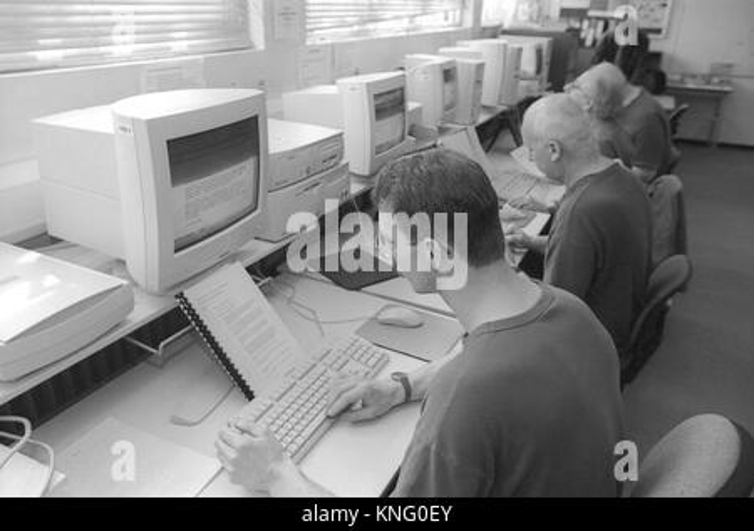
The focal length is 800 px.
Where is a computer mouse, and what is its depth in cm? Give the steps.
Pixel: (399, 317)
Endpoints: (377, 315), (423, 320)
Span in pixels = √((423 − 377)² + (320 − 315)²) = 46 px
Physical span ≈ 11.6 cm
Depth = focal length × physical span ÷ span in pixels = 800 × 11.6 ÷ 46 = 201.7 cm
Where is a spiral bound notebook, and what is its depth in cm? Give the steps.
Pixel: (242, 330)
Endpoints: (203, 280), (280, 379)
Span in pixels = √((280 − 203)² + (379 − 280)²) = 125 px
Physical span ≈ 27.5 cm
Depth = focal length × physical span ÷ span in pixels = 800 × 27.5 ÷ 125 = 176.0 cm
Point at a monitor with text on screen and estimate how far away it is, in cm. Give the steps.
Pixel: (158, 180)
Endpoints: (42, 190), (265, 171)
Span in pixels = √((265 − 42)² + (190 − 171)²) = 224 px
Physical span ≈ 47.0 cm
Depth = focal length × physical span ÷ span in pixels = 800 × 47.0 ÷ 224 = 167.9 cm
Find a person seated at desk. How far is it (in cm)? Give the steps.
Pixel: (496, 377)
Endpoints: (466, 494), (480, 166)
Span in pixels = √((480 − 466)² + (494 − 166)²) = 328 px
Physical span ≈ 55.7 cm
Depth = focal length × physical span ÷ span in pixels = 800 × 55.7 ÷ 328 = 135.9 cm
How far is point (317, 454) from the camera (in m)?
1.588
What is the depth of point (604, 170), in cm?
221.9
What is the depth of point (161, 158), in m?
1.543
